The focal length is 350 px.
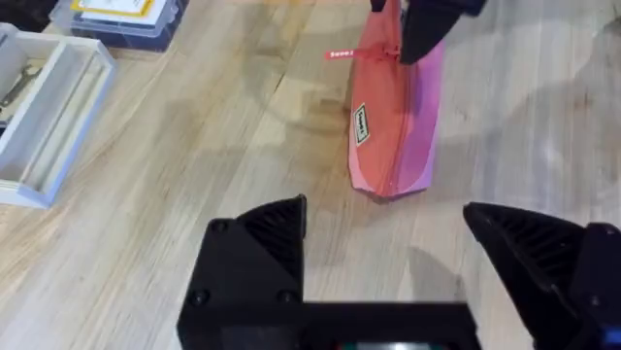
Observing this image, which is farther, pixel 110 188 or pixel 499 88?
pixel 499 88

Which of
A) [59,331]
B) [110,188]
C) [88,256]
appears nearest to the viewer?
[59,331]

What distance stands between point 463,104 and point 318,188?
19.3cm

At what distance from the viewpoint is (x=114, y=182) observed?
0.358 meters

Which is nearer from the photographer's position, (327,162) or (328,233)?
(328,233)

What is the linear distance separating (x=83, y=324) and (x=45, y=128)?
20.3 cm

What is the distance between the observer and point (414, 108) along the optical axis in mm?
291

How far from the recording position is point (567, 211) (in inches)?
13.38

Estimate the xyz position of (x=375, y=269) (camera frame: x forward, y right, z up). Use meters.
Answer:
(0.317, 0.061, -0.081)

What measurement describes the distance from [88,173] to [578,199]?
19.29 inches

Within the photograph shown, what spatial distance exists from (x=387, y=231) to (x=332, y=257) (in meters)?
0.058

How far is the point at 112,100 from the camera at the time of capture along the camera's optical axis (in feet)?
1.318

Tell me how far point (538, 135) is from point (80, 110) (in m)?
0.495

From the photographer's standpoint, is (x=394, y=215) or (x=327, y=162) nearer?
(x=394, y=215)

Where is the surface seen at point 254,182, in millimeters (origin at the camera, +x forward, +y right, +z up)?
(356, -54, -3)

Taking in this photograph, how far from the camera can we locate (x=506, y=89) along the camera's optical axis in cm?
40.5

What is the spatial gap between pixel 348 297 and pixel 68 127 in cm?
33.5

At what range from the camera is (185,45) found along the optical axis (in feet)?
1.437

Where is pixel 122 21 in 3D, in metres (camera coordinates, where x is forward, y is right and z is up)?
(0.406, -0.213, 0.180)

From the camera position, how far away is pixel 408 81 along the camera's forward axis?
291 mm

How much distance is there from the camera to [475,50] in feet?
1.414

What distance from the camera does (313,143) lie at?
0.375 metres

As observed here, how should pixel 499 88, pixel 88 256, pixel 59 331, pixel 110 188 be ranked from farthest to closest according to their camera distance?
pixel 499 88, pixel 110 188, pixel 88 256, pixel 59 331
